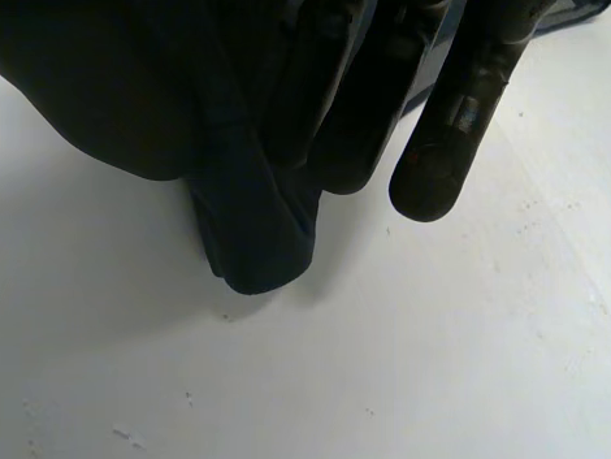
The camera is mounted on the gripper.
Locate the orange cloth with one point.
I'd need a view that shows the orange cloth, and this one doesn't.
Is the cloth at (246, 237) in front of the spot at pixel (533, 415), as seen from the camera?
Yep
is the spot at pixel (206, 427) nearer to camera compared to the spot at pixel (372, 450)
Yep
